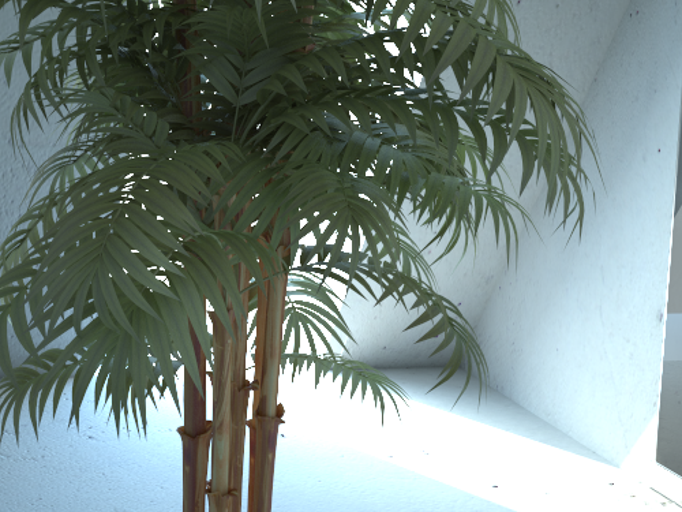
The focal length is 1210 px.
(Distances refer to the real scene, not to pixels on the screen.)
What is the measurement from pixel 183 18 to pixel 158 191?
314 mm

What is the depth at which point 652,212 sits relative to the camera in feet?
9.02

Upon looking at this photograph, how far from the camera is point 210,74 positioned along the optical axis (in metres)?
1.33

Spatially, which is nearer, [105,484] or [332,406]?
[105,484]

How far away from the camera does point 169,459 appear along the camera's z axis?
2735 mm

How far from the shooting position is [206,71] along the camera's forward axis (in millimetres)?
1336

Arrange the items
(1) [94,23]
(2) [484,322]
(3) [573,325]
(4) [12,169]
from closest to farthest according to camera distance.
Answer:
(1) [94,23] → (4) [12,169] → (3) [573,325] → (2) [484,322]

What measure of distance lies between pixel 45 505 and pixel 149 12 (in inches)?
52.8

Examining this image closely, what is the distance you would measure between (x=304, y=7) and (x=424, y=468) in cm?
160

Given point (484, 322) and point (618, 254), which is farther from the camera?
point (484, 322)

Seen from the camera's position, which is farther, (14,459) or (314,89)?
(14,459)

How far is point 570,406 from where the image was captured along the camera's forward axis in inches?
122

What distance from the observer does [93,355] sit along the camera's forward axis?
40.4 inches

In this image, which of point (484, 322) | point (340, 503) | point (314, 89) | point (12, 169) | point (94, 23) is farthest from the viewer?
point (484, 322)

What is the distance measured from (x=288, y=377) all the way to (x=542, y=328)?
730 mm

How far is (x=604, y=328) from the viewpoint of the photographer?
295 cm

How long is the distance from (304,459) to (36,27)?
5.10 ft

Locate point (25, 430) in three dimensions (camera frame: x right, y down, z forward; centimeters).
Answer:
(-75, 42, 286)

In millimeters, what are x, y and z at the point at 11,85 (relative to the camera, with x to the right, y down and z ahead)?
(-716, -370, 2565)

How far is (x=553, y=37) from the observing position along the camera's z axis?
9.31 ft

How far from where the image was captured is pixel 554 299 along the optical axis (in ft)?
10.4

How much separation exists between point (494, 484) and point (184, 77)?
5.12ft

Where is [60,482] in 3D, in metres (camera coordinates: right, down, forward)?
(-0.59, 0.48, 2.55)
